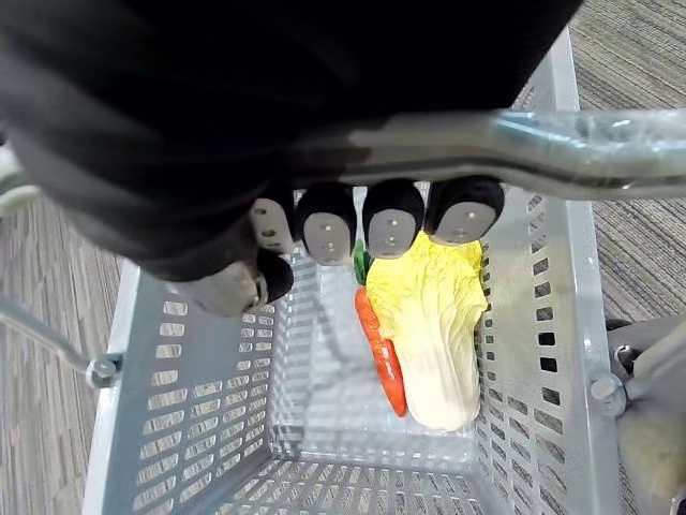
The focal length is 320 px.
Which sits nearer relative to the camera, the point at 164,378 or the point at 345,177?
the point at 345,177

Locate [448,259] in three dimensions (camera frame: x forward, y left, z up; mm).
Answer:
(273, -95, 9)

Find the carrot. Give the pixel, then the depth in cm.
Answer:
(383,365), 31.0 cm

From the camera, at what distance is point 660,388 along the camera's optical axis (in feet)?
0.370

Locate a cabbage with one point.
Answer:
(435, 342)

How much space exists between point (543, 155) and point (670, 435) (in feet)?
0.381

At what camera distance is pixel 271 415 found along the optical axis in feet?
1.165

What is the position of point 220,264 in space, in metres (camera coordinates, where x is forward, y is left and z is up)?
(0.075, 0.027, 0.001)

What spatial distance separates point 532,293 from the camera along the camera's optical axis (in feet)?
0.584

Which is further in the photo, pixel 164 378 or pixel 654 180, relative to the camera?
pixel 164 378

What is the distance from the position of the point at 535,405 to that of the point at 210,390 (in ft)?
0.746

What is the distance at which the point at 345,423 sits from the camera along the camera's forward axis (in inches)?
13.46

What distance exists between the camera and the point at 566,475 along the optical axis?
0.452ft

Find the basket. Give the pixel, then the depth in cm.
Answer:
[194, 430], 24.2 cm

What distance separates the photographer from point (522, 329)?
0.631 feet

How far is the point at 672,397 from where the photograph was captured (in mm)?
110

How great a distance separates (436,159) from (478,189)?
14 mm

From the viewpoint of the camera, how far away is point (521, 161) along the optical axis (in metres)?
0.068

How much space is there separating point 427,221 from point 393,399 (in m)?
0.257

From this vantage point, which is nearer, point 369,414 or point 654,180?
point 654,180
